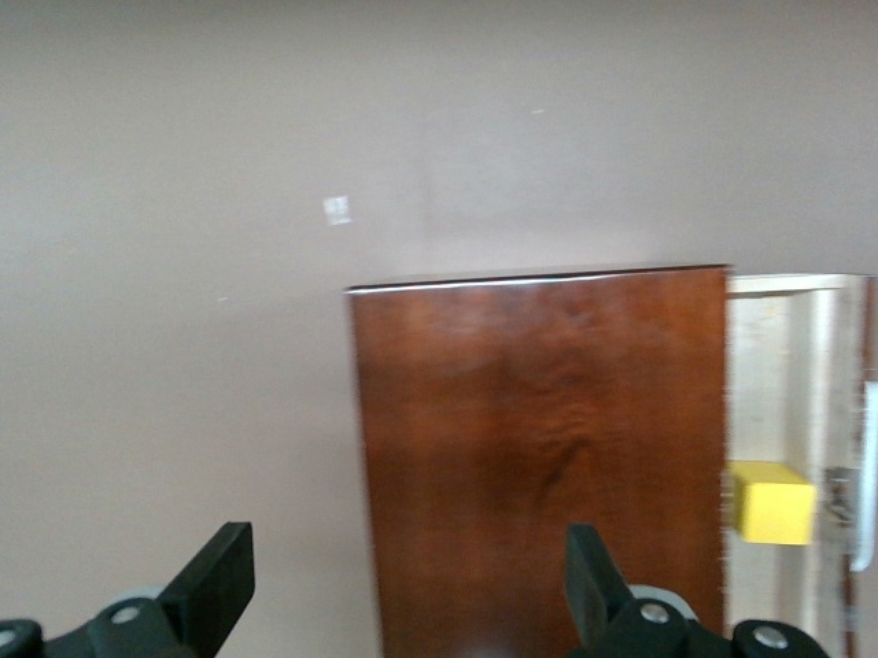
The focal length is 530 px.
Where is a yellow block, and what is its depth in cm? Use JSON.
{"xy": [775, 499], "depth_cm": 40.2}
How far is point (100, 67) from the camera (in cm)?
56.2
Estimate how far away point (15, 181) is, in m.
0.588
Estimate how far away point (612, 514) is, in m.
0.373
